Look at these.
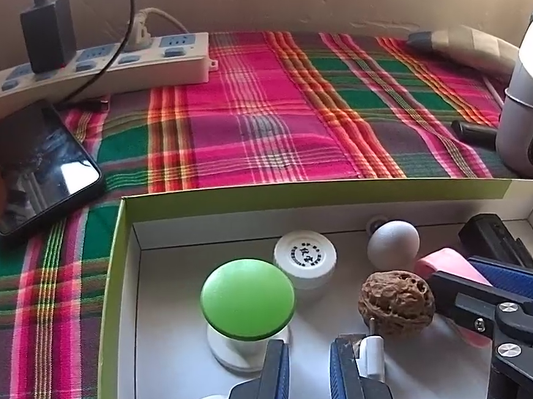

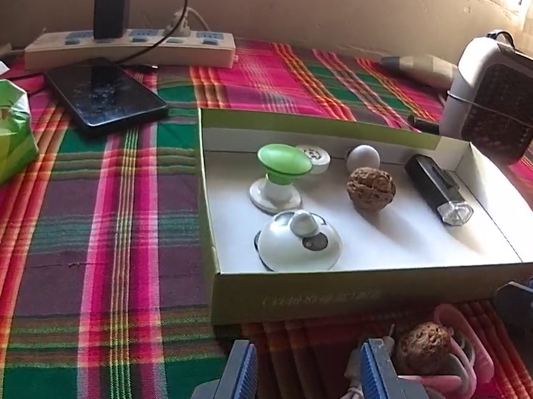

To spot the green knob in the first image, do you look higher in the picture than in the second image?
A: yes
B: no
B
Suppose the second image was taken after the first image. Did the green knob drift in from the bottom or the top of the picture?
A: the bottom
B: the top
A
